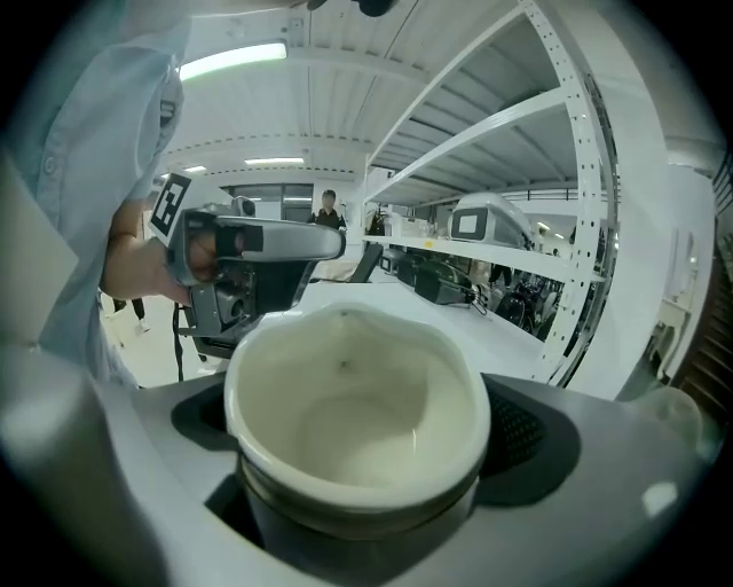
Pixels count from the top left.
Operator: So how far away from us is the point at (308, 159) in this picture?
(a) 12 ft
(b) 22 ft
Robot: (a)
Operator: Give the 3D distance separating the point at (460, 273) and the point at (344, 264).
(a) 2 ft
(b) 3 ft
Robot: (b)
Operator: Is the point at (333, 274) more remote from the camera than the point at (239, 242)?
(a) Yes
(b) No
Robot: (a)
